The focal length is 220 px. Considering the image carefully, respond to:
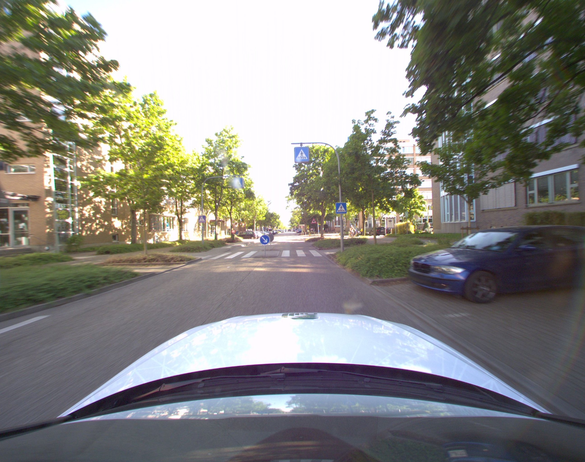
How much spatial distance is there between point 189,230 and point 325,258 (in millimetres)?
33836

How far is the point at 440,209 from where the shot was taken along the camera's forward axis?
86.6 feet

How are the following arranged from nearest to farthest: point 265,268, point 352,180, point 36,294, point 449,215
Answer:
1. point 36,294
2. point 265,268
3. point 352,180
4. point 449,215

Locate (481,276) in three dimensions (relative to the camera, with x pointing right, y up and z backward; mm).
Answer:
(3575, -883, -4226)

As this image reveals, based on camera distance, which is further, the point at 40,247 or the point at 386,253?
the point at 40,247

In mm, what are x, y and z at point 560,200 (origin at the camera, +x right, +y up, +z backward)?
(17612, 1940, -14634)

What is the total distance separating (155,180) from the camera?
11275 millimetres

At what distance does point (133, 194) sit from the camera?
1239cm

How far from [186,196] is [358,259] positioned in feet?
75.9

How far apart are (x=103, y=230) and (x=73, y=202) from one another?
3.33m

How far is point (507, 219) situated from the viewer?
18364 mm

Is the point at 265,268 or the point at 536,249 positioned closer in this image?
the point at 536,249

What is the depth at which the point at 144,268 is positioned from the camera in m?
10.4

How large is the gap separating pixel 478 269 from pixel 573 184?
1774 cm

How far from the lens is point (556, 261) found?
438 cm

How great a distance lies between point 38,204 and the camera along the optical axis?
51.2ft

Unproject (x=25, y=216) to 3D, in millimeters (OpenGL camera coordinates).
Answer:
(-22176, 1093, -17927)

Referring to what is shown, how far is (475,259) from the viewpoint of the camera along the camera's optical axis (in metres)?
4.30

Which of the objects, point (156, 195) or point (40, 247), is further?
point (40, 247)

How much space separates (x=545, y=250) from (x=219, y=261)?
1187 centimetres

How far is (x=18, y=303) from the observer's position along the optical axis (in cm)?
486

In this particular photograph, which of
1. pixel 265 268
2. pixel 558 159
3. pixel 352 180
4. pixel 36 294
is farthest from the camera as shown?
pixel 558 159

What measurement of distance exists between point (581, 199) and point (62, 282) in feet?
82.9
